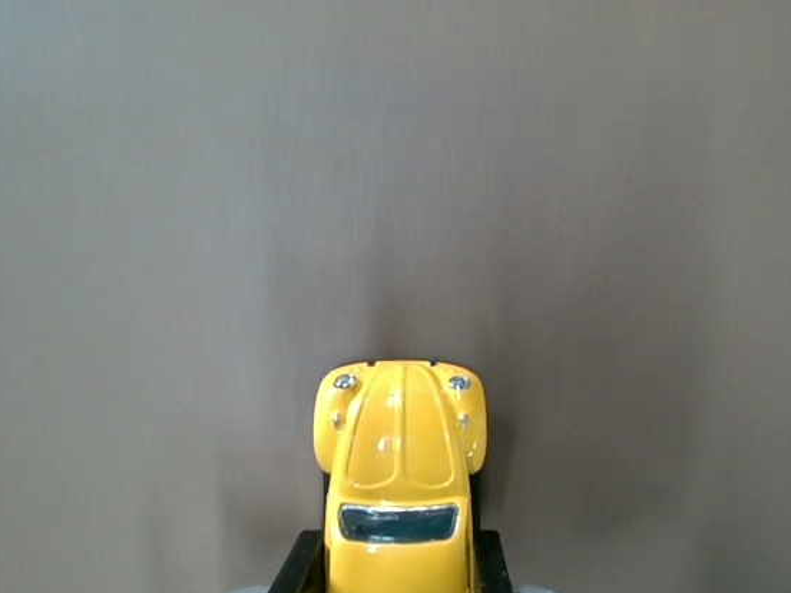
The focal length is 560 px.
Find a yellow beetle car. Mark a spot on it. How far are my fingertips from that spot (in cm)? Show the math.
Where the fingertips would meet: pixel (398, 559), depth ~ 16.4 cm
Yellow beetle car: pixel (397, 423), depth ~ 14.0 cm
Forward = object depth - fingertip depth = 14.0 - 16.4 = -2.4 cm
Right of the fingertips ~ 0.1 cm
Down from the fingertips ~ -4.4 cm
Distance = sqrt(forward**2 + right**2 + down**2) = sqrt((-2.4)**2 + 0.1**2 + (-4.4)**2) = 5.0 cm
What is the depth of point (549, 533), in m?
0.17
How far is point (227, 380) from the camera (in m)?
0.16
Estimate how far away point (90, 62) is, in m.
0.16
